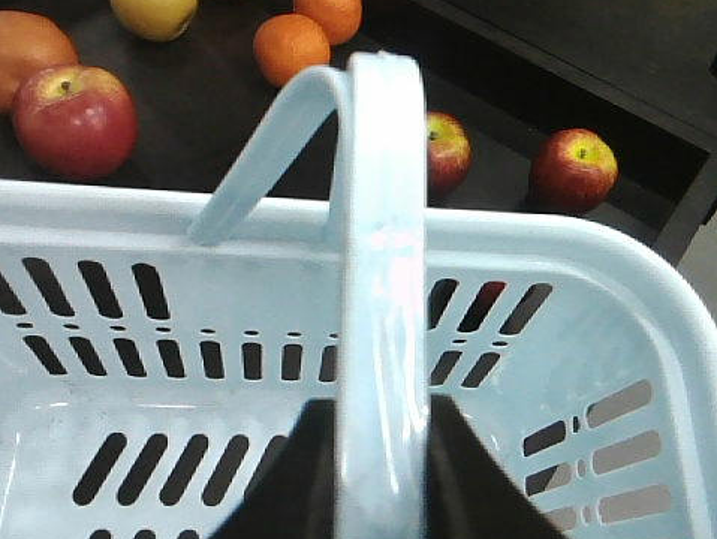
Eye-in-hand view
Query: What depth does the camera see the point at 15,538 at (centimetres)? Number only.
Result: 31.8
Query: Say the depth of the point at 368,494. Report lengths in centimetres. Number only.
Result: 9.8
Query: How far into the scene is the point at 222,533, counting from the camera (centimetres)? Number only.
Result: 7.9
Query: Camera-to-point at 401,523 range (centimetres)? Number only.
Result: 9.7
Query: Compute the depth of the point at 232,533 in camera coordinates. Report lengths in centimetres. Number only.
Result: 7.8
